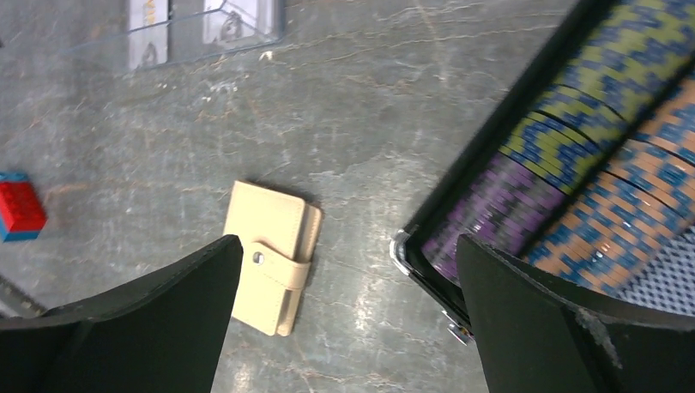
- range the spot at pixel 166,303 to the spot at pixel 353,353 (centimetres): 20.2
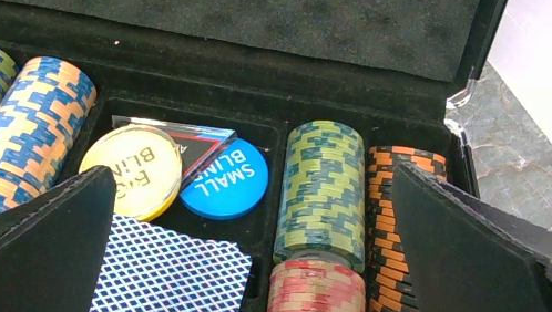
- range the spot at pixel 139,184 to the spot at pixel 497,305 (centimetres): 16.9
